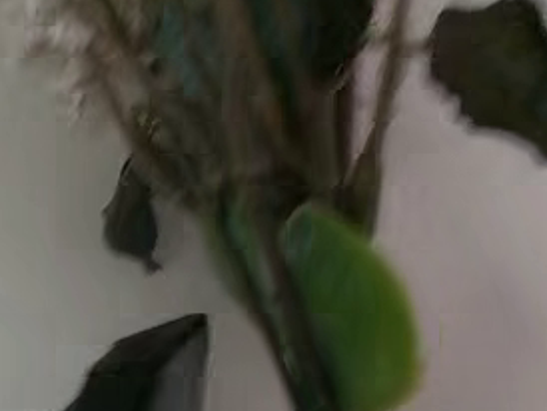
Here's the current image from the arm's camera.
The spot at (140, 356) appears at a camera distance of 9.3cm.
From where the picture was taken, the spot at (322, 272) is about 10.4cm away.
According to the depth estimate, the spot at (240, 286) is 11.6cm from the camera.
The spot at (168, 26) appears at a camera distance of 11.2cm.
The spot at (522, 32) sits 11.5cm from the camera.
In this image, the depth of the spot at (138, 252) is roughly 12.9cm.
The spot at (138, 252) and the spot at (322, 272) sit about 3.8cm from each other.
